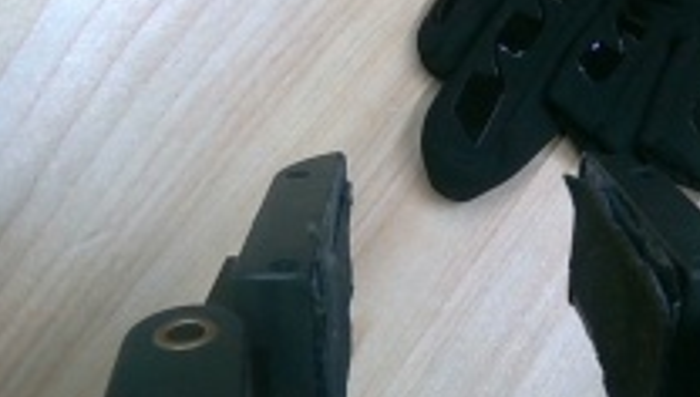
- camera-to-spot at pixel x=466, y=395 distance (inches): 7.2
- camera-to-spot at pixel x=412, y=176 distance (inches): 7.7
- camera-to-spot at pixel x=570, y=391 distance (inches): 7.3
- camera-to-spot at pixel x=186, y=321 distance (inches): 3.1
- camera-to-spot at pixel x=533, y=65 distance (inches): 7.6
